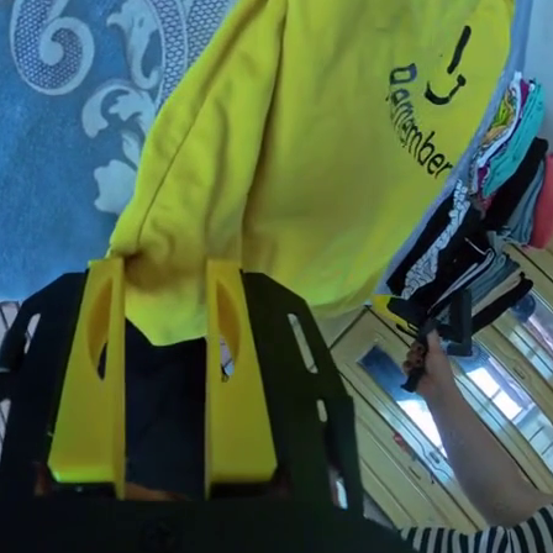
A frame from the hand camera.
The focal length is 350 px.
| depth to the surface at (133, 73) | 14 cm. |
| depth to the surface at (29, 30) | 9 cm. |
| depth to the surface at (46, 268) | 17 cm. |
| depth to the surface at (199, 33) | 16 cm. |
